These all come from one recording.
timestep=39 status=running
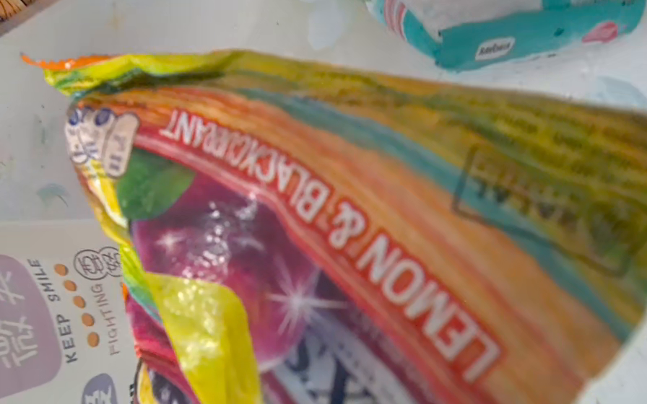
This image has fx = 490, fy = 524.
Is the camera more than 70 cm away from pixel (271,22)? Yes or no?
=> no
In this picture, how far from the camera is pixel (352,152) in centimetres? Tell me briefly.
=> Close to 7.5 cm.
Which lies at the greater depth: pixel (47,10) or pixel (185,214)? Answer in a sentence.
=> I'd go with pixel (47,10).
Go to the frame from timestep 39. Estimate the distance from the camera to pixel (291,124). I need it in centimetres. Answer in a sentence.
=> The camera is 8.1 cm from pixel (291,124).
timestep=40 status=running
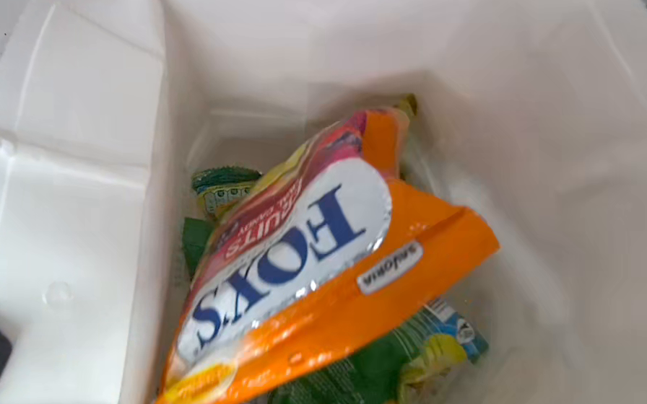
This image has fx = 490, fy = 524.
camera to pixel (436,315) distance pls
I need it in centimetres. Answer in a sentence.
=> I'd say 21.0 cm.
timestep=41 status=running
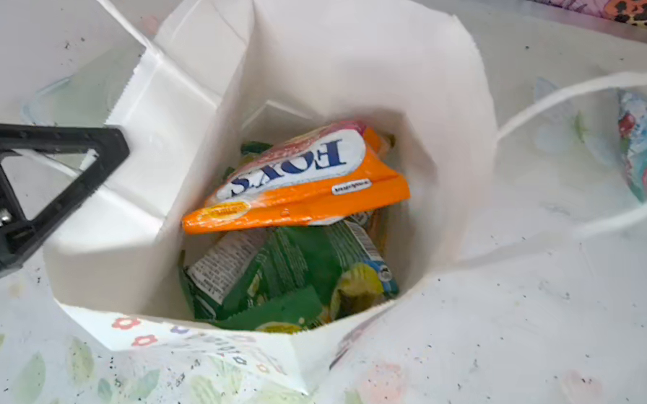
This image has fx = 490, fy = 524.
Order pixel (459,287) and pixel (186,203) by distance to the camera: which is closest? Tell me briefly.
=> Pixel (186,203), it seems.
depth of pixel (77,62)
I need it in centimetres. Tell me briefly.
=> Depth: 57.6 cm.
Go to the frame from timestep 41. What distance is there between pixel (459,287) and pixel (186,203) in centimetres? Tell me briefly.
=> Approximately 29.3 cm.
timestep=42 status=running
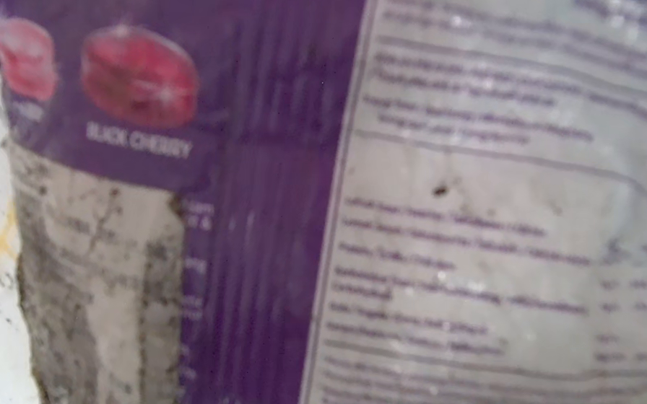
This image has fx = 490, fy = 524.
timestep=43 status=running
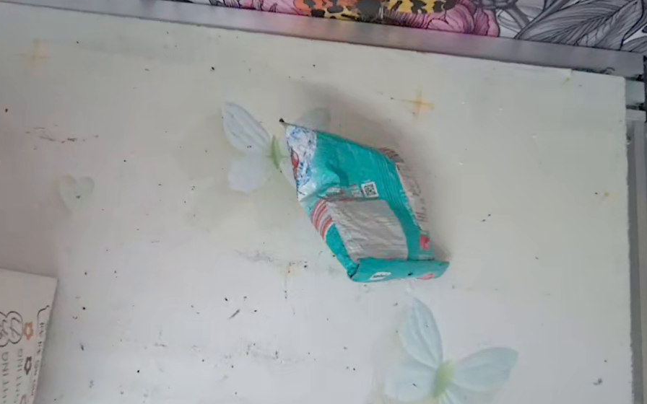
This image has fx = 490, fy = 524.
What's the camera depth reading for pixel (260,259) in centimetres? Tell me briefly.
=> Looks like 43.2 cm.
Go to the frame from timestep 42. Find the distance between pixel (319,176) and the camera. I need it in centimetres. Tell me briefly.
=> Somewhere near 6.1 cm.
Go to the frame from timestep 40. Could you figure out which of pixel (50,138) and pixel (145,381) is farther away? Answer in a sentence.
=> It's pixel (145,381).
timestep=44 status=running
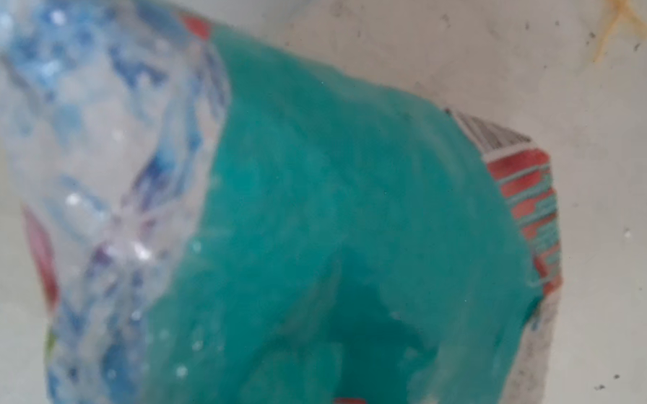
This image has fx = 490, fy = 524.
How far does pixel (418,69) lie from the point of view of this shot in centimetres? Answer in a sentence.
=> I'd estimate 13.3 cm.
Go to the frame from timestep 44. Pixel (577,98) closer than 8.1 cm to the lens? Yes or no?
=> no
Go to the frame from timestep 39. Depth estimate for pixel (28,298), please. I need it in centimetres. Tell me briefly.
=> Around 25.1 cm.
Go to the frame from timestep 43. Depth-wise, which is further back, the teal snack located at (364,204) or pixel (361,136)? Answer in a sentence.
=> Pixel (361,136) is the farther one.
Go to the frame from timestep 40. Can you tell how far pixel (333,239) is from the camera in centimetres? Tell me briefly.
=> Maybe 16.7 cm.
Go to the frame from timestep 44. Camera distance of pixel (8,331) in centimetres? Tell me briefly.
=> Approximately 10.5 cm.
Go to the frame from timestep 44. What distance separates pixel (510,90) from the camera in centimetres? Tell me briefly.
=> Maybe 14.5 cm.
